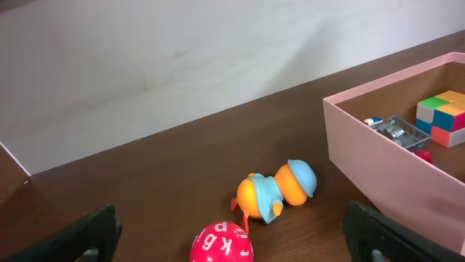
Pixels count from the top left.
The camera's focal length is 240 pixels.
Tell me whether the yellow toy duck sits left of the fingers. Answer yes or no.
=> No
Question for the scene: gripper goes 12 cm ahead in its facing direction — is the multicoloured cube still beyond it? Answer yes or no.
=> Yes
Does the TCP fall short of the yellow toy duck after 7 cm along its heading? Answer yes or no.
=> Yes
